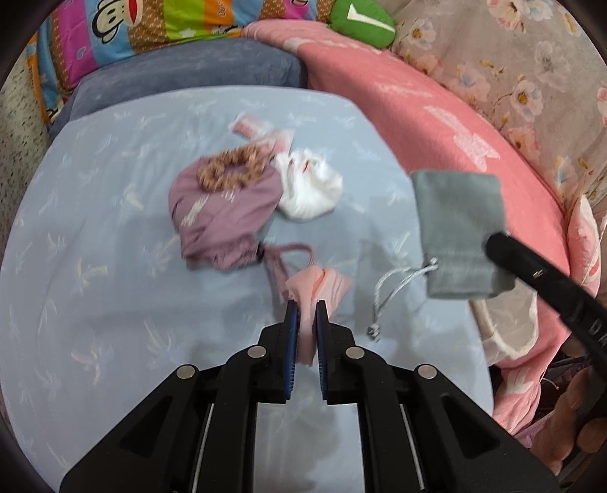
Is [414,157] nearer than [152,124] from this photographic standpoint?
No

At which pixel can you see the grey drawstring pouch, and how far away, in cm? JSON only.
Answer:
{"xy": [457, 235], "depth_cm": 11.7}

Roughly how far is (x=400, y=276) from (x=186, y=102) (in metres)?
0.428

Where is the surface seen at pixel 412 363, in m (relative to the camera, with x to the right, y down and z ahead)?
(0.103, 0.116, 0.197)

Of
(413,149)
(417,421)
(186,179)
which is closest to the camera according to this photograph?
(417,421)

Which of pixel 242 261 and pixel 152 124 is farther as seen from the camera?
pixel 152 124

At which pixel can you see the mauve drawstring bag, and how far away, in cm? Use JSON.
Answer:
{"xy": [224, 220], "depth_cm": 17.1}

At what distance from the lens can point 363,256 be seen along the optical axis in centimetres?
24.1

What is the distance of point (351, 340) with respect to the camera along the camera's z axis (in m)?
0.088

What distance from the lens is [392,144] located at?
0.480m

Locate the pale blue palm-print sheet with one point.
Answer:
(95, 265)

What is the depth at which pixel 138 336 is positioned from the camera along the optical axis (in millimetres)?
149

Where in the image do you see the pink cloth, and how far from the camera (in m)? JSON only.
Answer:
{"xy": [316, 292], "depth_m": 0.132}

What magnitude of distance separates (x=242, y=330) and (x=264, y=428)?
8.6 cm

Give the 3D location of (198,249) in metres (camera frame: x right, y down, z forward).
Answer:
(-0.085, 0.001, 0.165)

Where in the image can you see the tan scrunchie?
[231, 170]

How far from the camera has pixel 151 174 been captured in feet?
0.738

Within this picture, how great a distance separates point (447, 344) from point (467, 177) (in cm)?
18.5

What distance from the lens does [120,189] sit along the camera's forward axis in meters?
0.204

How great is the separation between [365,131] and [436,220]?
32.3cm

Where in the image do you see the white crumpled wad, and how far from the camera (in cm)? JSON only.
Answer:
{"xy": [311, 189], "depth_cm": 24.6}

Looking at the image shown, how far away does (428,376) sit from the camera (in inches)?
2.37

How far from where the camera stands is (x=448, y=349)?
0.698 ft
